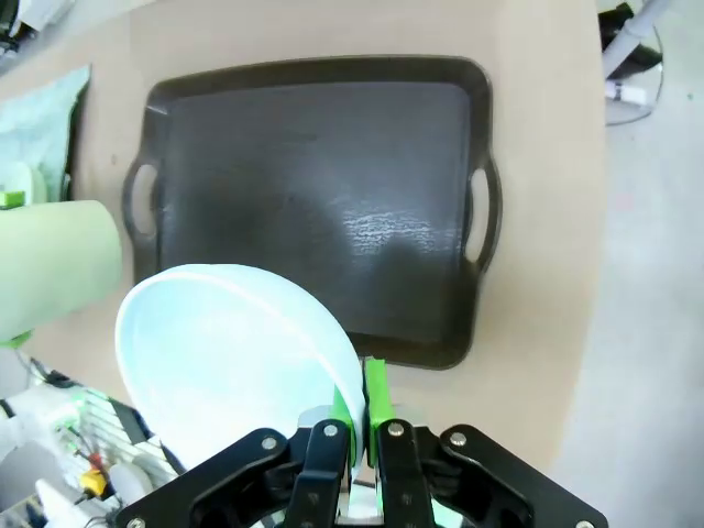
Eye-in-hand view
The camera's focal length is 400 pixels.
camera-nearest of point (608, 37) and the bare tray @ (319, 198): bare tray @ (319, 198)
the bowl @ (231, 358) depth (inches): 6.5
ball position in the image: Not in this picture.
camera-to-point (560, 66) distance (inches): 12.5
